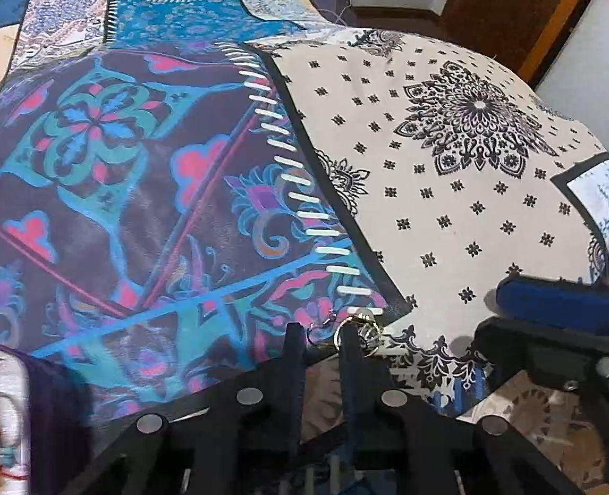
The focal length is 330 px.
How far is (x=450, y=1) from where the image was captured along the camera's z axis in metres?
1.400

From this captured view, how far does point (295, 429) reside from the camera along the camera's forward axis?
0.232 feet

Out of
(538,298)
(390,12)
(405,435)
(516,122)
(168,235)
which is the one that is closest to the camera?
(405,435)

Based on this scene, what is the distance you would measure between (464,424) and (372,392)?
27mm

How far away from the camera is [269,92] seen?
16.6 cm

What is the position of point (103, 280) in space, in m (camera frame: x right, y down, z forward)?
(-0.084, 0.013, 0.117)

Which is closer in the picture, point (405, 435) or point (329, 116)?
point (405, 435)

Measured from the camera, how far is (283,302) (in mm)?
129

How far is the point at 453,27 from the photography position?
149.0 cm

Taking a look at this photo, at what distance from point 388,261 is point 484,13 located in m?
1.940

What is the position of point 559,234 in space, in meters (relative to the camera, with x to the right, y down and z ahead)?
(0.115, -0.007, 0.115)

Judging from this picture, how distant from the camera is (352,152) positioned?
17.0cm

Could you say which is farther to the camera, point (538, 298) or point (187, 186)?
point (187, 186)

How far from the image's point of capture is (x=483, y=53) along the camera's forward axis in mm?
1391

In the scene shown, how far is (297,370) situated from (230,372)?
34mm

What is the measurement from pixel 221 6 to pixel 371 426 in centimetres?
57.6

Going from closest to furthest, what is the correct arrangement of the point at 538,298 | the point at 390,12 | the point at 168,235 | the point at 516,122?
the point at 538,298 < the point at 168,235 < the point at 516,122 < the point at 390,12

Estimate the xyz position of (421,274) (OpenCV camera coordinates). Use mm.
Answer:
(52, 12, 140)

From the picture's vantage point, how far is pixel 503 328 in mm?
95

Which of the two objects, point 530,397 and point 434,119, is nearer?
point 530,397

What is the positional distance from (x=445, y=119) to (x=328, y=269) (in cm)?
11.6

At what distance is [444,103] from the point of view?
17.5 cm

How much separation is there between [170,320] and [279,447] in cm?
7.2
